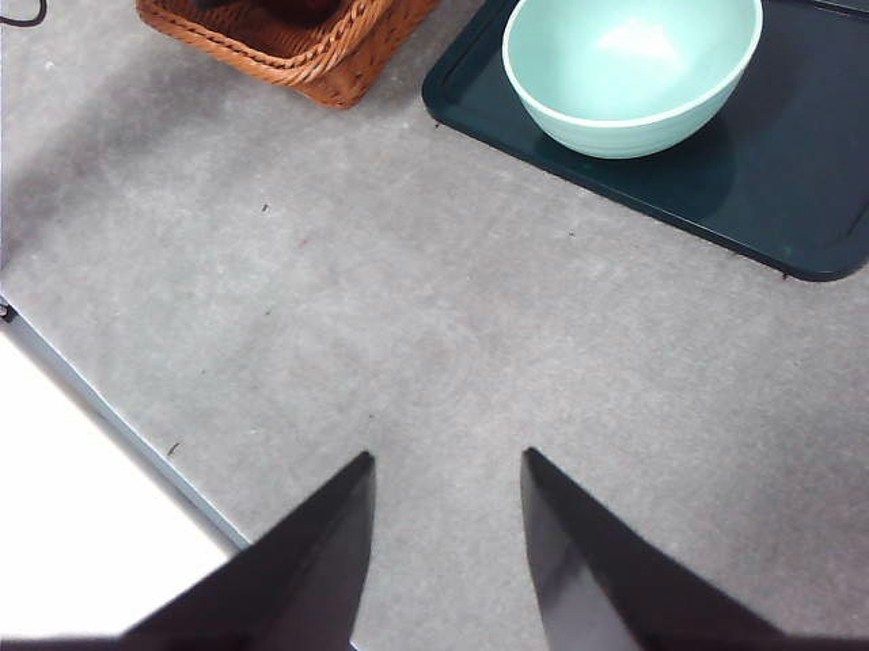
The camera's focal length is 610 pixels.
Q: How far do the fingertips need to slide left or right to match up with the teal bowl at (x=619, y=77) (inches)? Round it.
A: Right by 4in.
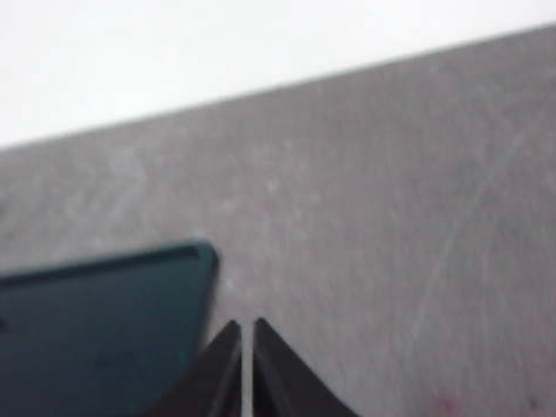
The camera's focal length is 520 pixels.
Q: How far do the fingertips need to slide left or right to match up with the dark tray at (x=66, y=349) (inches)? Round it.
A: Left by 5in.
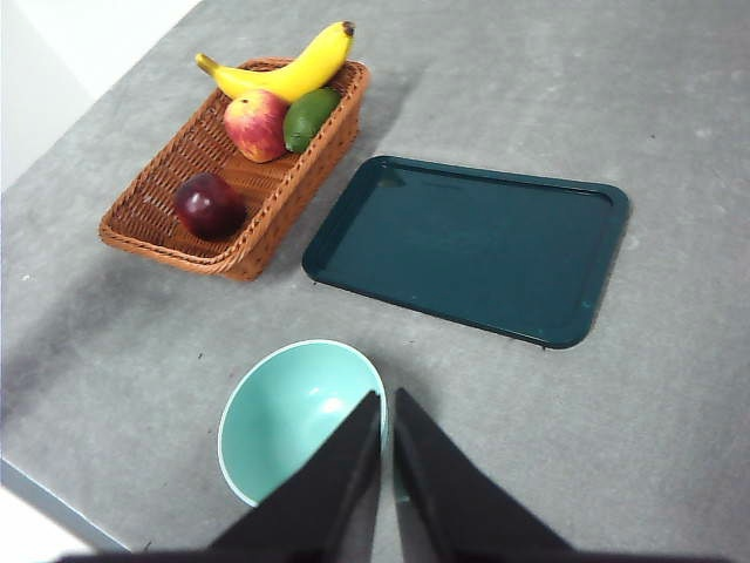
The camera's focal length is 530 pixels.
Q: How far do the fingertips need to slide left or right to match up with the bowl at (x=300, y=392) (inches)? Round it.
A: Left by 3in.
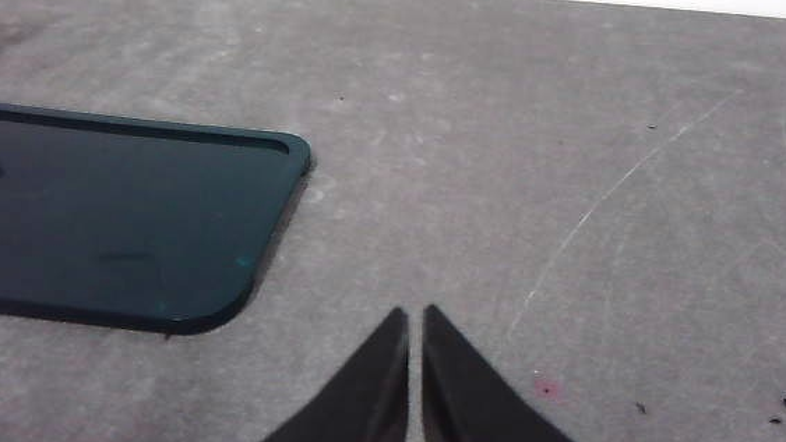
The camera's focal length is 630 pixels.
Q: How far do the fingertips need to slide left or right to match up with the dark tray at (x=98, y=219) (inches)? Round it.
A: Left by 6in.
